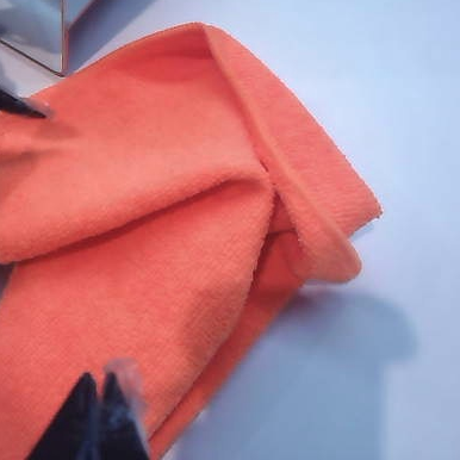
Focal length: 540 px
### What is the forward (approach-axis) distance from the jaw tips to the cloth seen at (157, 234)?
0.110 m

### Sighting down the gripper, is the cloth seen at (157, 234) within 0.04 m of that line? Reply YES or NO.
NO

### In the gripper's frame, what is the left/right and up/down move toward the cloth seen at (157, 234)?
0.009 m right, then 0.052 m down

